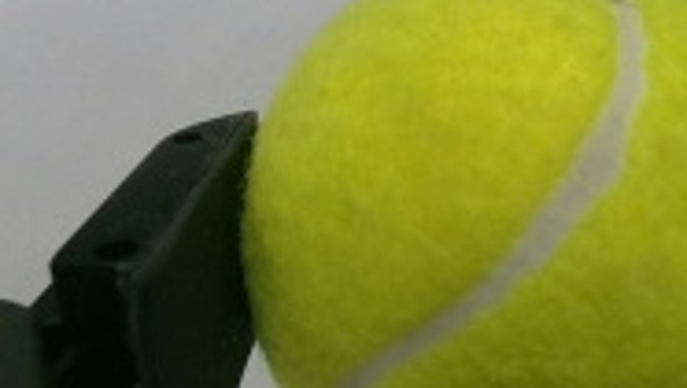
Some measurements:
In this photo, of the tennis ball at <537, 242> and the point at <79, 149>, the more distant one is the point at <79, 149>.
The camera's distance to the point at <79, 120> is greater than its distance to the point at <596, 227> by 111 mm.
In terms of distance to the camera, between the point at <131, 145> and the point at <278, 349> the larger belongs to the point at <131, 145>.
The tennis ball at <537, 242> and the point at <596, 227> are 5 mm apart.
